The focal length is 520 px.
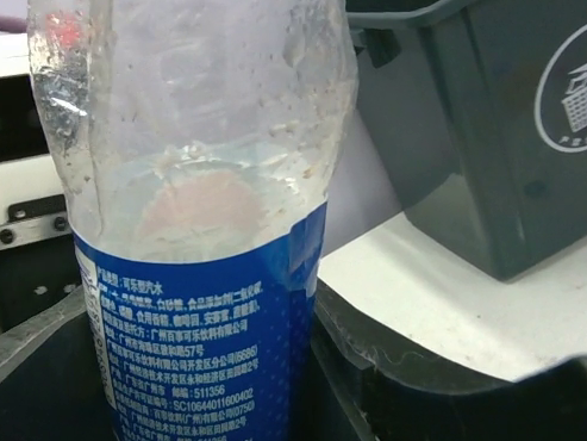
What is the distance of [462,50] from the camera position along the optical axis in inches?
18.65

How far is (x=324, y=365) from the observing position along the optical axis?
0.095 m

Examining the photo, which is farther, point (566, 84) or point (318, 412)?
point (566, 84)

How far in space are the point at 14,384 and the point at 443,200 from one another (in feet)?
2.023

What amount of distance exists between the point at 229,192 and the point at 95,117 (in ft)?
0.075

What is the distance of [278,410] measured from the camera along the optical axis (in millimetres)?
99

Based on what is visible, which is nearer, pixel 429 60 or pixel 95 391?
pixel 95 391

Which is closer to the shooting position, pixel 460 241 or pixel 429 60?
pixel 429 60

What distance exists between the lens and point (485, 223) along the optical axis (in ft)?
1.934

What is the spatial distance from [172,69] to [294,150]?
2.3 cm

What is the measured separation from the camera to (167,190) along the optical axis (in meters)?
0.076

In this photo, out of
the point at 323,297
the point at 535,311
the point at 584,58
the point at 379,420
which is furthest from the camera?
the point at 535,311

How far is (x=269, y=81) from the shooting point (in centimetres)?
7.7

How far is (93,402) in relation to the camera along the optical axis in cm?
9.7

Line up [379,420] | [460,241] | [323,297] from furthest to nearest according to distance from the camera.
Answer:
[460,241]
[323,297]
[379,420]

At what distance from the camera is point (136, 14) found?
6.8 cm

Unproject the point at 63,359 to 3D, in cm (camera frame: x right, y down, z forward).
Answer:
(-3.6, 2.2, 7.6)

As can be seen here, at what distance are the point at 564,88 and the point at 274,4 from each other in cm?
53.8

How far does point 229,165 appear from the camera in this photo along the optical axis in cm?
7.7

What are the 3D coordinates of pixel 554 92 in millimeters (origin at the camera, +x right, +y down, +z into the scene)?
(246, -123, 531)

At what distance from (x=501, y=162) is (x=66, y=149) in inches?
20.79

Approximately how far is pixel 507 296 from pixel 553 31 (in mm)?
285

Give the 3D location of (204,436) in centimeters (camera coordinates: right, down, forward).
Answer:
(-1.6, 3.9, 9.2)
